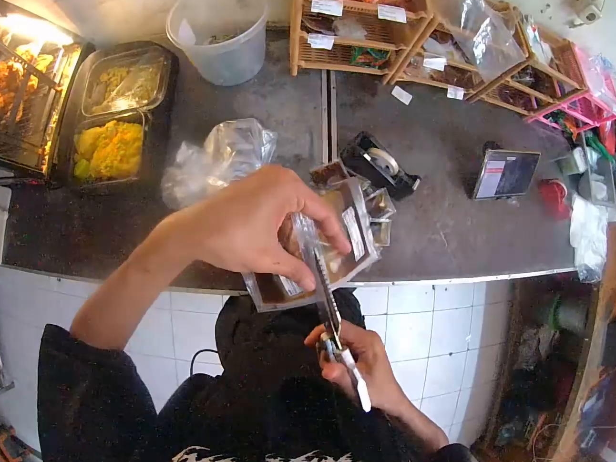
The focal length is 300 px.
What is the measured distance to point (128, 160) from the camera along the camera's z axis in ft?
2.20

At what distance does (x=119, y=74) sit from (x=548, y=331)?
254.6 cm

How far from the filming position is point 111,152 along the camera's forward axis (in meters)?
0.66

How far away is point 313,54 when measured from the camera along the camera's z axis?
0.73 metres

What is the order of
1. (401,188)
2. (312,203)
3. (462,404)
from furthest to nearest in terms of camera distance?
(462,404), (401,188), (312,203)

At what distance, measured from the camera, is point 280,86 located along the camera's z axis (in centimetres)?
74.0

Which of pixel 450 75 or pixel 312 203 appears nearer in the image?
pixel 312 203

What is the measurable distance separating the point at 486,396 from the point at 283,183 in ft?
7.20

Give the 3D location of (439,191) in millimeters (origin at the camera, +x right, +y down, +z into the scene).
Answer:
(370, -110, 764)

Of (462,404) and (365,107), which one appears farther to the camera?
(462,404)

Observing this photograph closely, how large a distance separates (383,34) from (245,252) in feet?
2.20

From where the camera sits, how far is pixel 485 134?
0.78 m

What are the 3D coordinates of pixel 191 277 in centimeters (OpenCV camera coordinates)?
(-11.1, 4.5, 26.4)

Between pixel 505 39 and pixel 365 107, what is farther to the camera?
pixel 365 107

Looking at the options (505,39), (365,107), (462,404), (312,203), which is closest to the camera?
(312,203)

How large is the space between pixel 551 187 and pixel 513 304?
3.424 feet

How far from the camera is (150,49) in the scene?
2.167ft

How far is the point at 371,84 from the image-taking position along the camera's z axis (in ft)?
2.57

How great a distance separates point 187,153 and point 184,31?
1.180ft

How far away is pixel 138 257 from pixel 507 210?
0.96 metres

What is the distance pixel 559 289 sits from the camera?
1327 mm

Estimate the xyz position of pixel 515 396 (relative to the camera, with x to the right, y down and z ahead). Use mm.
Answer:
(1485, 1184, 1449)

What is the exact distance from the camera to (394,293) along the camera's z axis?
1.57 m
